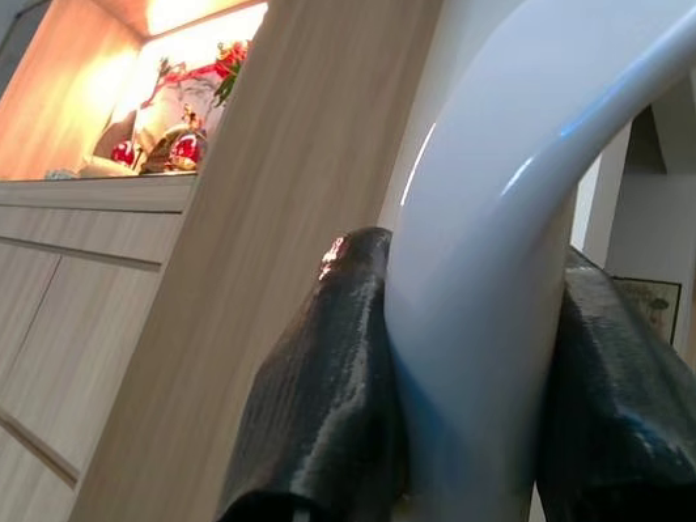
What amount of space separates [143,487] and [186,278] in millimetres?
327

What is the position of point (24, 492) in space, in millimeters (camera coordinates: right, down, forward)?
(-491, 351, 845)

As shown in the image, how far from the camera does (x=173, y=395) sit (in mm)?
865

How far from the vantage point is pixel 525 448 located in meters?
0.065

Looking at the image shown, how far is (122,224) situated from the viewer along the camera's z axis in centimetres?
98.1

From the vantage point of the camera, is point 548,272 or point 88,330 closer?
point 548,272

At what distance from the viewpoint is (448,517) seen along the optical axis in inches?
2.70

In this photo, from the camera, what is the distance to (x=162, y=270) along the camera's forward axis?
2.744 ft

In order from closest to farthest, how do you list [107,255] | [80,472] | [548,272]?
[548,272], [80,472], [107,255]

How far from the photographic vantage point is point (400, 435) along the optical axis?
0.064 meters

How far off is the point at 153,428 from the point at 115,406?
0.245 feet

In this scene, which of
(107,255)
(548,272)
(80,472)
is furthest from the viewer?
(107,255)

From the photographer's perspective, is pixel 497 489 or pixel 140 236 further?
pixel 140 236

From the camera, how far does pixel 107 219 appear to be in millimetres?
1023

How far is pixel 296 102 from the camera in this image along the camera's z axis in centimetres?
98.5

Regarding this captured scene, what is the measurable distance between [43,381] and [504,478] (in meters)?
1.002

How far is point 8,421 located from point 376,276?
108.0cm

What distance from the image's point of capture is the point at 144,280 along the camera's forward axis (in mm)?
835

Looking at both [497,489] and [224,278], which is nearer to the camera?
[497,489]

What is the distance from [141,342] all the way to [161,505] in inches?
10.57

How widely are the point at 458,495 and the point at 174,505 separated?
0.939 metres

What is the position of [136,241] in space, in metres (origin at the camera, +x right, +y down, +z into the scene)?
(-0.364, -0.035, 0.932)

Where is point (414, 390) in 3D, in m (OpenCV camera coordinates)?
(0.008, 0.015, 0.062)
